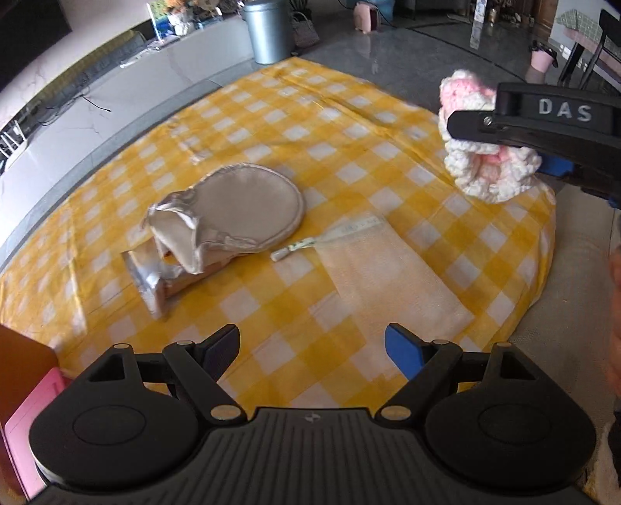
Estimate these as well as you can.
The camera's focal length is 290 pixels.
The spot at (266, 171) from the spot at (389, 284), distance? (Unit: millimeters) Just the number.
193
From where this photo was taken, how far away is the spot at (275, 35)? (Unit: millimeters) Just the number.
1214
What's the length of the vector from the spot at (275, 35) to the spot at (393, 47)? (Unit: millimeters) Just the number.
740
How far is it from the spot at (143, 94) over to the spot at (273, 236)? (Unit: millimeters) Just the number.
1509
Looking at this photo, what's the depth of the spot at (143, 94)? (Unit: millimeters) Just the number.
1172
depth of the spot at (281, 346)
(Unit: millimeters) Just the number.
240
